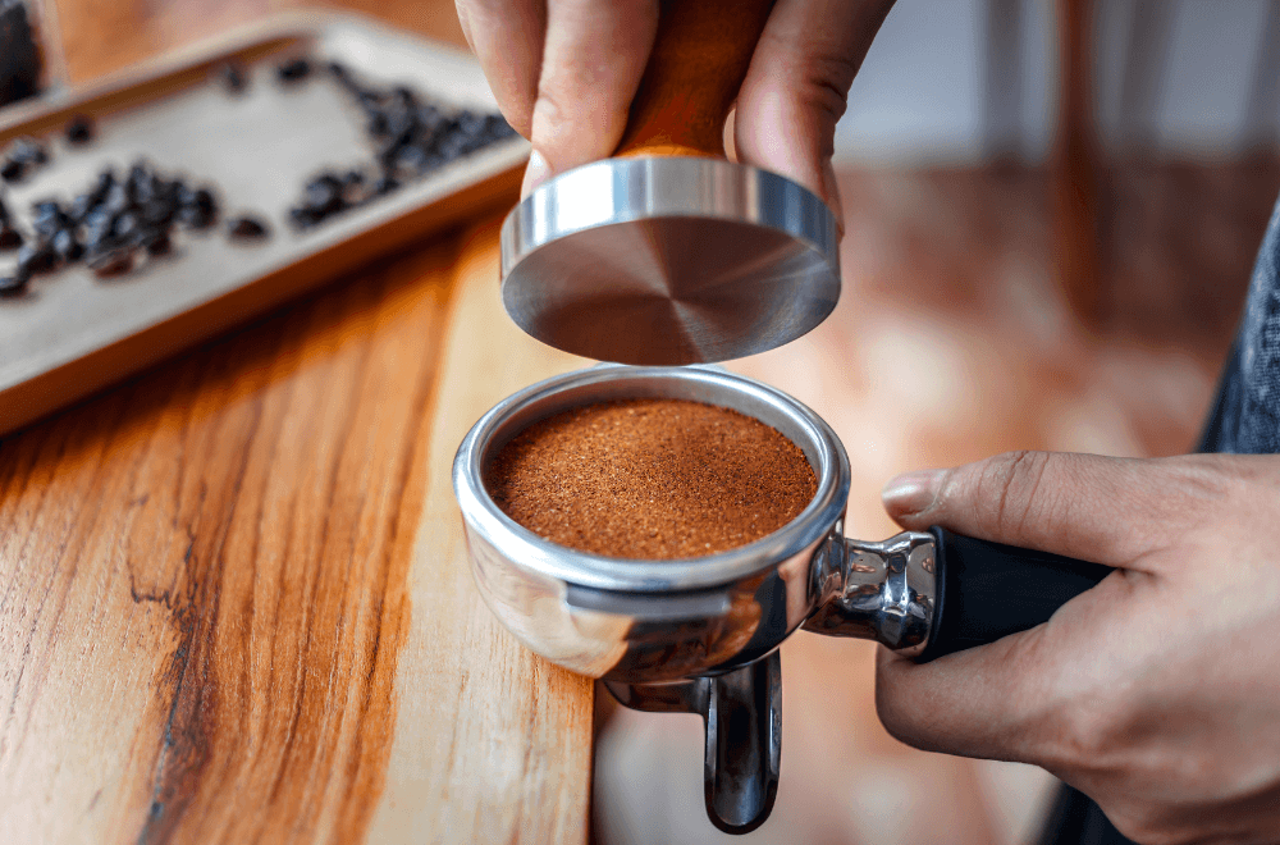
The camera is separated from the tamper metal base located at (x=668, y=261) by 8.4 inches.
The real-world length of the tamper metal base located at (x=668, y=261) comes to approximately 2.3 inches.
